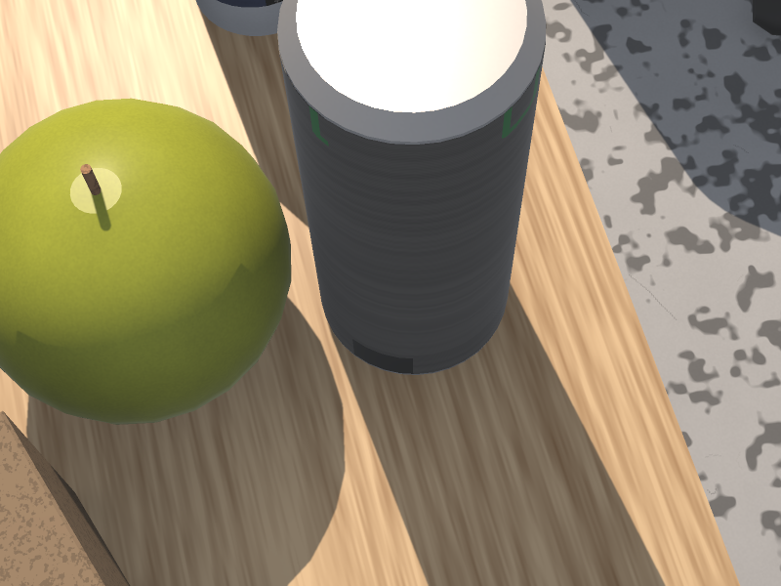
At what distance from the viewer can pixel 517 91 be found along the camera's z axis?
10.02 inches

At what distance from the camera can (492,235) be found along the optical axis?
30.3 centimetres

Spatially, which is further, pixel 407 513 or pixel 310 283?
pixel 310 283

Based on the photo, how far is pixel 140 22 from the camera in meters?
0.421

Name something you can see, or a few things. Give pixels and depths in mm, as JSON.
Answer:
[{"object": "can", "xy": [412, 165], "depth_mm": 259}]

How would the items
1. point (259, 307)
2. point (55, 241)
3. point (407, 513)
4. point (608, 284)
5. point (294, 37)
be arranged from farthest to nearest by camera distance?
point (608, 284), point (407, 513), point (259, 307), point (55, 241), point (294, 37)

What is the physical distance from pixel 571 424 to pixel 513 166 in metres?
0.107

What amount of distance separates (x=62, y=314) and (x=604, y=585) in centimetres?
15.5

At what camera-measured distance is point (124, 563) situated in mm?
351

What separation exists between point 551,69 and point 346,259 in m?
0.132

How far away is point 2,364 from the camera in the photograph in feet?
1.070

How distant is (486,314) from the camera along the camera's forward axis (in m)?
0.348

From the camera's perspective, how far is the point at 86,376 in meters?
0.313

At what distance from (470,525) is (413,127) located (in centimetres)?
14.0

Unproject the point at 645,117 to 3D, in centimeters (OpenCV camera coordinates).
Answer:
(7.8, -5.3, 40.4)

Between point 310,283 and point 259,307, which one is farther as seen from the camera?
point 310,283

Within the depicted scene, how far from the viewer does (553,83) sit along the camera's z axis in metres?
0.409

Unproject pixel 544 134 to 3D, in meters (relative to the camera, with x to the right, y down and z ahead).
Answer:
(0.046, -0.048, 0.401)
